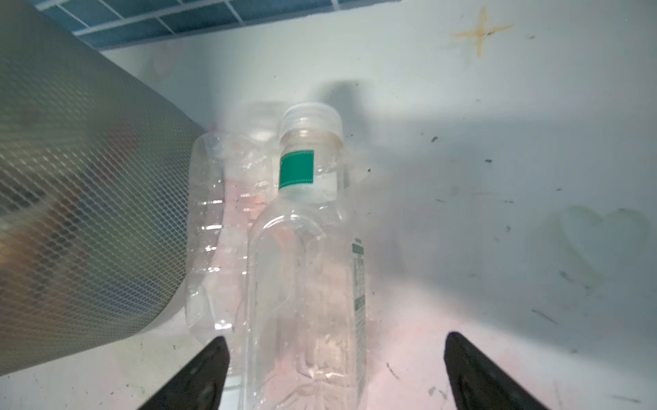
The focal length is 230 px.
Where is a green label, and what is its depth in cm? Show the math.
Pixel: (297, 167)
Edges: (296, 151), (296, 183)
Span in the image = 183 - 151 = 32 px
True span ≈ 1.8 cm
Depth = focal length · true span / span in the image = 230 · 1.8 / 32 = 12.9 cm
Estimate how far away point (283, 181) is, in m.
0.133
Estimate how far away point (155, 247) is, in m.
0.155
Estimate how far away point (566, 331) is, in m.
0.117
